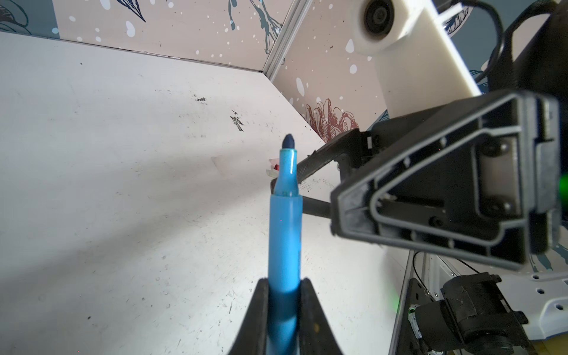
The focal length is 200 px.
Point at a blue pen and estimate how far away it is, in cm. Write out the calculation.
Position in the image: (285, 243)
Edge pixels: (269, 244), (300, 245)
Span in the image = sqrt((300 - 269)^2 + (245 - 244)^2) = 31 px
Physical span: about 1.4 cm
Depth = focal length * physical span / span in the image = 200 * 1.4 / 31 = 9.0 cm
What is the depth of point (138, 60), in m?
0.417
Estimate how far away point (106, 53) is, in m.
0.381
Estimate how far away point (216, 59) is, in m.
0.618
